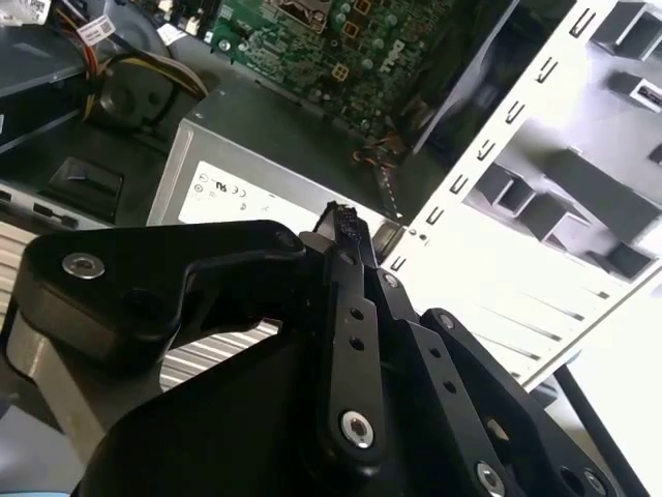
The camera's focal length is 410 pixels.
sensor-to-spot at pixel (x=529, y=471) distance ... 0.080 m
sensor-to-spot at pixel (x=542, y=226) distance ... 0.400 m
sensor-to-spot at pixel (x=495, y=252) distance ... 0.454 m
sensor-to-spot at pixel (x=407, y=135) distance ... 0.248 m
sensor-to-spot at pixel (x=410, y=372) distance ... 0.087 m
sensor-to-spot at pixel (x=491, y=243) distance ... 0.447 m
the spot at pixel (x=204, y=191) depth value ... 0.240 m
